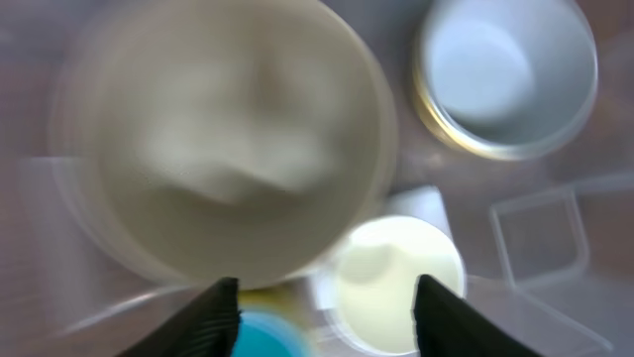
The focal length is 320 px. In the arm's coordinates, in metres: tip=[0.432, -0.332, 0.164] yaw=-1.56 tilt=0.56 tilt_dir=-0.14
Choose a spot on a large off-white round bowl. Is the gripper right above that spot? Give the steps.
Large off-white round bowl: pixel (188, 239)
Where the gripper would land: (303, 254)
Offset right in the picture ≈ -0.070 m
Offset up in the picture ≈ 0.006 m
Picture right, in the arm's axes = (cos(yaw), sin(yaw)) = (cos(-1.56), sin(-1.56)) = (0.011, -1.000)
Picture up, in the arm's axes = (-sin(yaw), cos(yaw)) = (1.000, 0.011)
Move = offset right × picture right + offset up × picture up = -0.070 × (0.011, -1.000) + 0.006 × (1.000, 0.011) = (0.005, 0.070) m
New position = tip + move = (0.432, -0.332) + (0.005, 0.070) = (0.437, -0.262) m
Distance to move = √(0.005² + 0.070²) = 0.070 m
Lined up (within 0.02 m)? 0.070 ≥ 0.02, so no
